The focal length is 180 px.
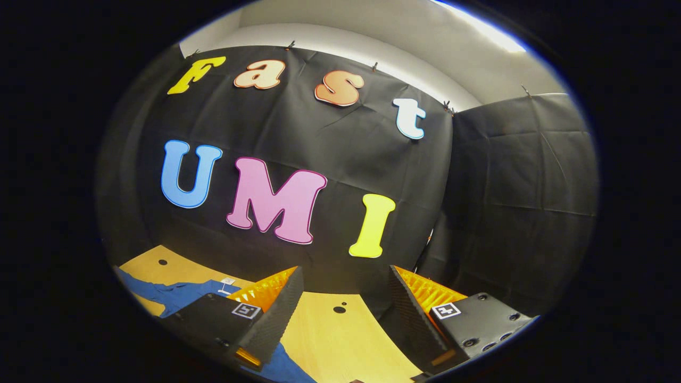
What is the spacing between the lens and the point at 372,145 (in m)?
0.72

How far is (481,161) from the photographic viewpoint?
2.247 ft

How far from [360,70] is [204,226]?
47.71 inches

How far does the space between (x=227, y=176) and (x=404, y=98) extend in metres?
1.02

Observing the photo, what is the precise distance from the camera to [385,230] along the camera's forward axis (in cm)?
76.0

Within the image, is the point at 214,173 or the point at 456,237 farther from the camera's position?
the point at 456,237

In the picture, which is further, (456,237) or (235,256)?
(456,237)

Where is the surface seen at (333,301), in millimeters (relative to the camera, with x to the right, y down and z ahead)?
(-39, 578, 667)

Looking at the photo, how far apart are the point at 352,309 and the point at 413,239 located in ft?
1.67

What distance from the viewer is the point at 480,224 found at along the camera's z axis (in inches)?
24.03

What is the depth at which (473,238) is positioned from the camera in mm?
619

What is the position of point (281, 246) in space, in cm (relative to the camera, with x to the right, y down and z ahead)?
(-24.6, 23.5, 63.4)

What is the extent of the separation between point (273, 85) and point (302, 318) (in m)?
1.14

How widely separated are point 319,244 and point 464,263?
2.329 ft

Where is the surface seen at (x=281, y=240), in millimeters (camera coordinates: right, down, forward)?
(-244, 202, 629)

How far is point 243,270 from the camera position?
62.0 cm

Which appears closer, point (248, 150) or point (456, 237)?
point (248, 150)

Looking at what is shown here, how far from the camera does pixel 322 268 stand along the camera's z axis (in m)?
0.69

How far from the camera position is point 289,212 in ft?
2.03

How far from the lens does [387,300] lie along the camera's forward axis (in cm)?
81.3

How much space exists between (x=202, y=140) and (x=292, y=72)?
1.809ft
